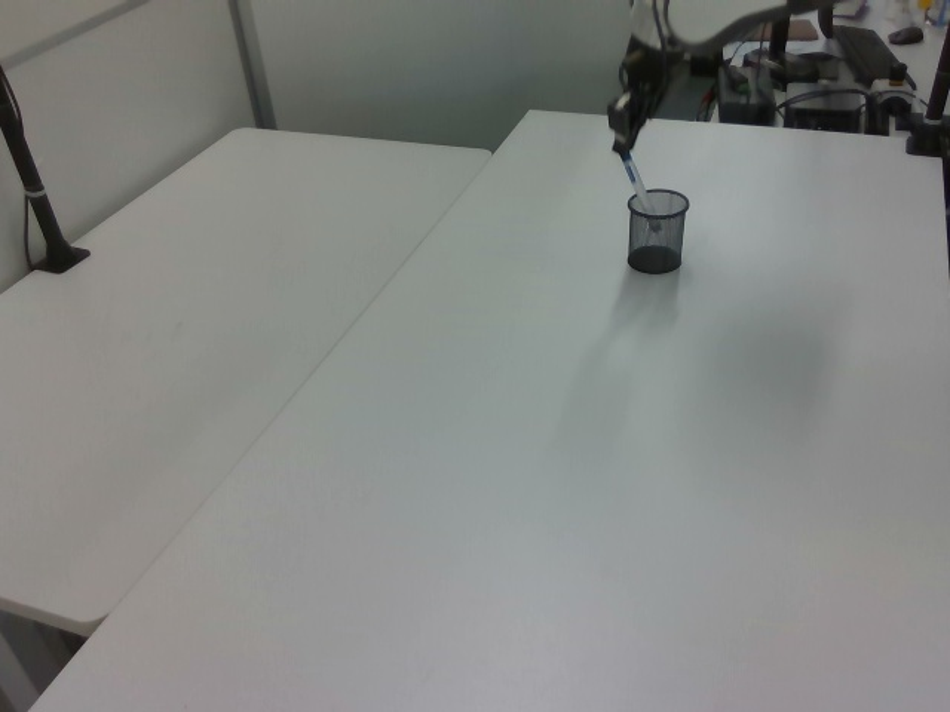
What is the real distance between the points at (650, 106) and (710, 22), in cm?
26.6
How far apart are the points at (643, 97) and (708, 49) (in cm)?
20.7
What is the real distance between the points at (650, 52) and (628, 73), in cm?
4.4
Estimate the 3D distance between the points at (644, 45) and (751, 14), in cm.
23.2
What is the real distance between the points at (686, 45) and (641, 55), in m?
0.157
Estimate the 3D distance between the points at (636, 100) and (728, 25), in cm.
23.7
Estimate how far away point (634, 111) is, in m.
1.247
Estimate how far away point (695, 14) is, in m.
0.998
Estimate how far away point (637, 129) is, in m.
1.297
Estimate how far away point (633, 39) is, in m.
1.189
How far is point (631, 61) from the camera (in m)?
1.194
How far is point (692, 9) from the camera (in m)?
0.998
